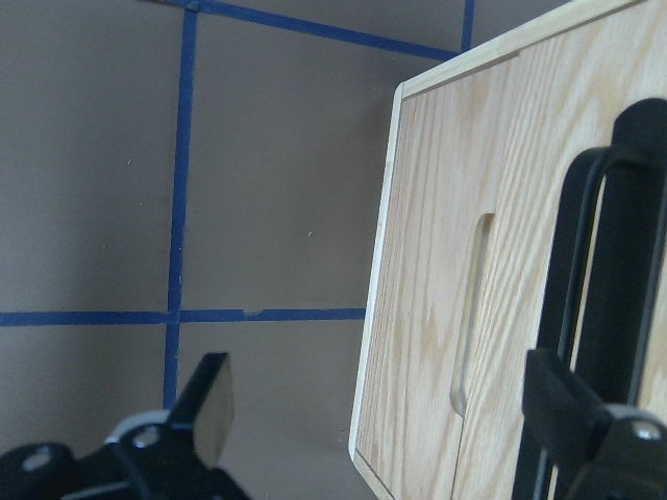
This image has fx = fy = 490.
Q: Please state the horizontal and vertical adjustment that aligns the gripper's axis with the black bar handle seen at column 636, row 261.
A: Right: 9.5 centimeters / up: 2.9 centimeters
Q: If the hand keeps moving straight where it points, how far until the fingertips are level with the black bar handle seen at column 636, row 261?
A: 2.7 centimeters
